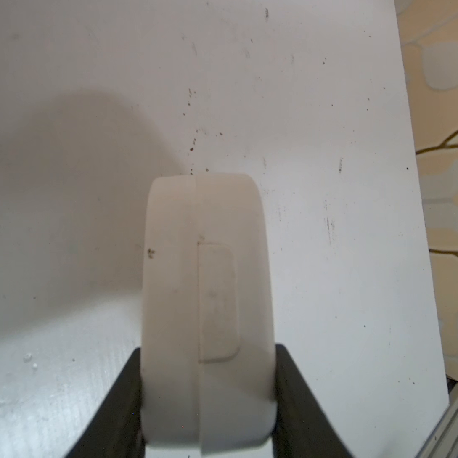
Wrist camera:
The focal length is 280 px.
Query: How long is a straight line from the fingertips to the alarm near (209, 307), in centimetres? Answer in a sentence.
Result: The Euclidean distance from the gripper fingertips to the alarm near (209, 307) is 2.8 centimetres.
